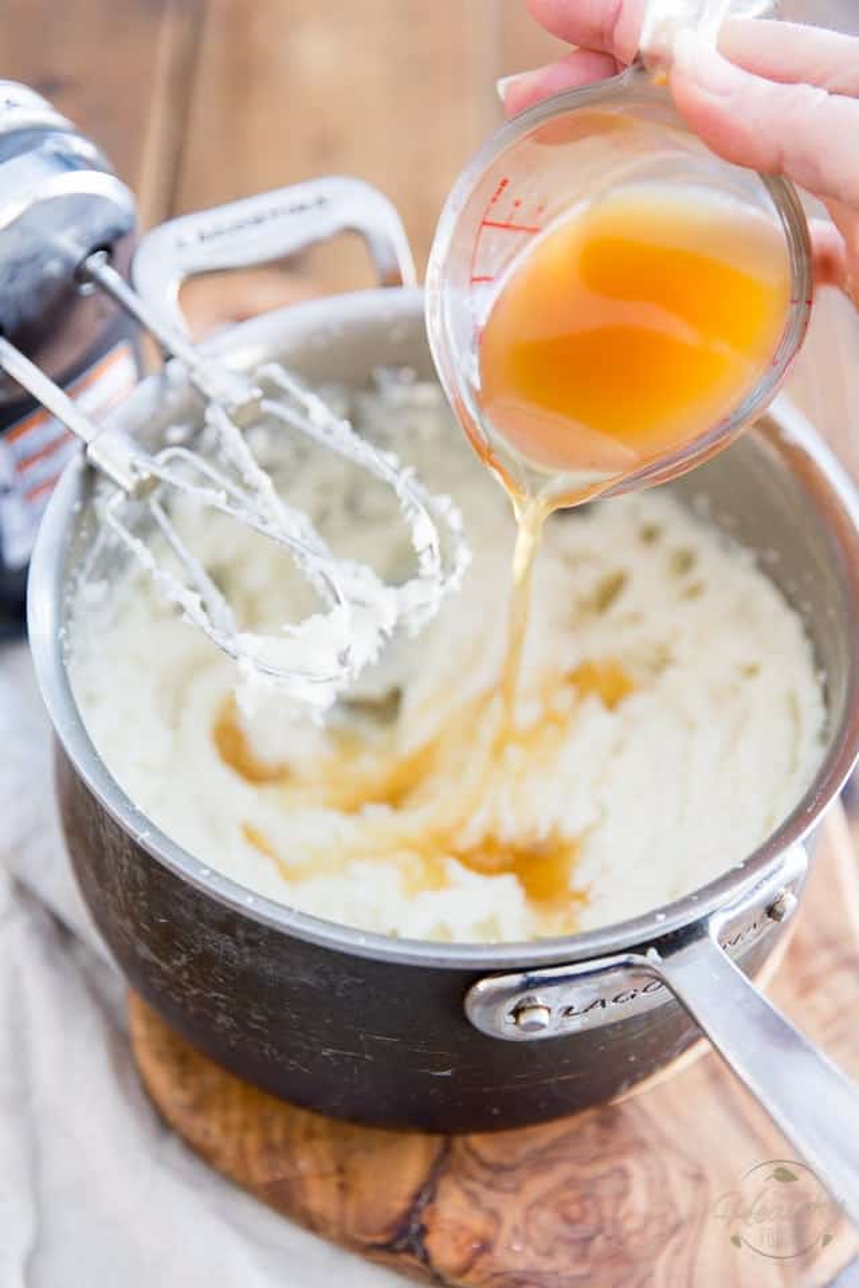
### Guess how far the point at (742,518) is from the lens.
59.5 centimeters, roughly.

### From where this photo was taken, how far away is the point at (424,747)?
That's 58.1 centimeters.

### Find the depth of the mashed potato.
Maybe 58.5 centimeters.

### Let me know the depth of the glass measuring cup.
Its depth is about 51.6 centimeters.

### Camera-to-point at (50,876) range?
56.7 centimeters, roughly.

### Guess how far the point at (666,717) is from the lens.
It's 58.2 centimeters away.

